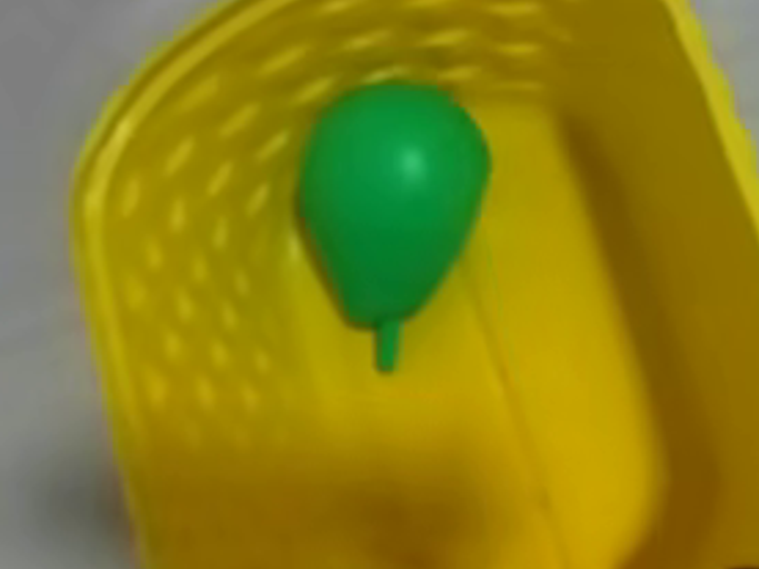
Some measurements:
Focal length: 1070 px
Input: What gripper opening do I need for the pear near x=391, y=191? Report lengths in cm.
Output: 6.5 cm
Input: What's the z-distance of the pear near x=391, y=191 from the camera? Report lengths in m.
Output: 0.353 m
